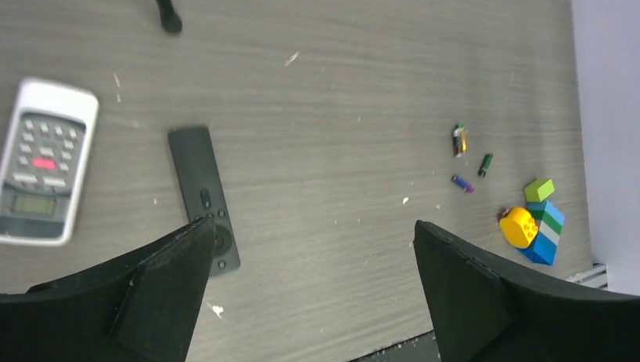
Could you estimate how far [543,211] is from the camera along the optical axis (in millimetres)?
586

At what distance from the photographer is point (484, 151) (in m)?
0.566

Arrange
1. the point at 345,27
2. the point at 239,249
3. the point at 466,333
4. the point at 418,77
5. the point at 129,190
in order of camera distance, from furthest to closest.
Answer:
the point at 418,77, the point at 345,27, the point at 239,249, the point at 129,190, the point at 466,333

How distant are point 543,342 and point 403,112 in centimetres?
44.5

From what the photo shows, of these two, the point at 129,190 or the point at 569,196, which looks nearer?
the point at 129,190

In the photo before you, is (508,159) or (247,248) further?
(508,159)

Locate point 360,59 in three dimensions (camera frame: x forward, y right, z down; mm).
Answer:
(452, 54, -162)

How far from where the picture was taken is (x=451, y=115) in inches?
20.85

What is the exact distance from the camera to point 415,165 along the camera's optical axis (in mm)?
490

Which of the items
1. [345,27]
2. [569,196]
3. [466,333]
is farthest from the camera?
[569,196]

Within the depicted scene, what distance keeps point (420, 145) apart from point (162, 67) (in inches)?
13.75

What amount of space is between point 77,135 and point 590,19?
0.940 m

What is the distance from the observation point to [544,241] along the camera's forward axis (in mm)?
578

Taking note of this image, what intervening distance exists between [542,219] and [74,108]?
67.4 cm

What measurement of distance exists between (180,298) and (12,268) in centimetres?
26.4

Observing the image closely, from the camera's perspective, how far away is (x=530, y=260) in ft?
1.965

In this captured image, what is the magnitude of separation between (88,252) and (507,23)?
2.374 ft

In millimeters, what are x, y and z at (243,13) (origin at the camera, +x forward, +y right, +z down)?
(377, -86, -187)

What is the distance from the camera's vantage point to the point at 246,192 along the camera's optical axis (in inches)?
14.54

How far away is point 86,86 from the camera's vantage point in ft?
0.996

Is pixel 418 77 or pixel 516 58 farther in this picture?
pixel 516 58

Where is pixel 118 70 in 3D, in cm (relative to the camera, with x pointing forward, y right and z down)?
(31.6, -19.0, -10.4)

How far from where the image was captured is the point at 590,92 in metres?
0.717
